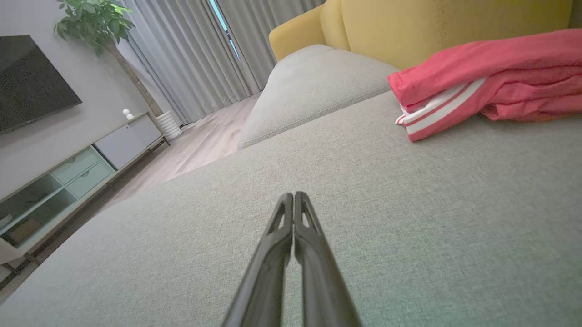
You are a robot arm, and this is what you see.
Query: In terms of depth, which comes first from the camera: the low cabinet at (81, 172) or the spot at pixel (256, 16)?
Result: low cabinet at (81, 172)
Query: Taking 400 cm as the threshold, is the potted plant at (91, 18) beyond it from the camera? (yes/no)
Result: no
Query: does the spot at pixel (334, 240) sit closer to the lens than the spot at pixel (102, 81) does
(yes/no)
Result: yes
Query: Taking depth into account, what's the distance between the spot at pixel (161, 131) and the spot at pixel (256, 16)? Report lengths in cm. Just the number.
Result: 206
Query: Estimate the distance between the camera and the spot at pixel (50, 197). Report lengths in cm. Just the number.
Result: 161
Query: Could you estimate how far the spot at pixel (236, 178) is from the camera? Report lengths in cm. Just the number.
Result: 35
